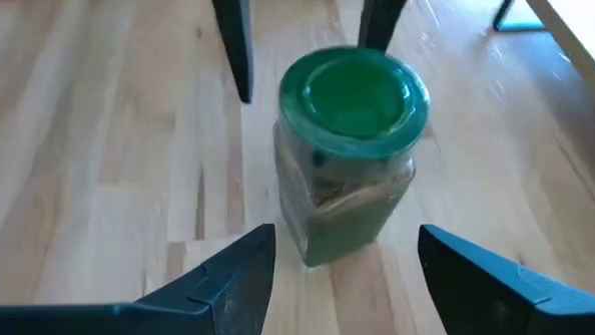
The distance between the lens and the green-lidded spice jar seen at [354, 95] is 9.6cm.
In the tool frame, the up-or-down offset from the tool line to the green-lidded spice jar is 4.6cm up.
